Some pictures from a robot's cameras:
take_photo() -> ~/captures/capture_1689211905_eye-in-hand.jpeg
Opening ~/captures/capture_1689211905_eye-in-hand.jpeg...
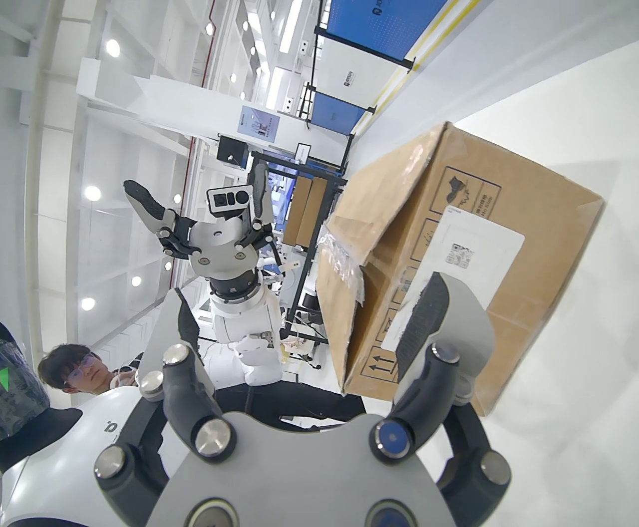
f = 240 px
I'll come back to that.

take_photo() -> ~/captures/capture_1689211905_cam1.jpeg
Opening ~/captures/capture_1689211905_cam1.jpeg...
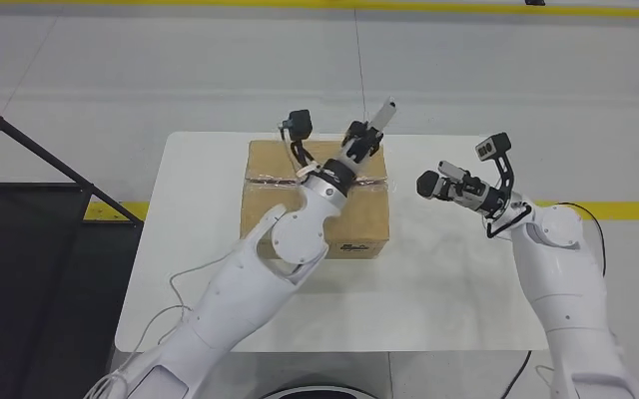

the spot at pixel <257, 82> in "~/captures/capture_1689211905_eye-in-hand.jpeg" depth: 533 cm
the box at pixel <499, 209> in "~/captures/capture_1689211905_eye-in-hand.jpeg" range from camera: 18 cm
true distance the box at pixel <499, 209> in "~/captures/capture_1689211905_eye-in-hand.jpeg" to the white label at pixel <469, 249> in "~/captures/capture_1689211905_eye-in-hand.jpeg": 4 cm
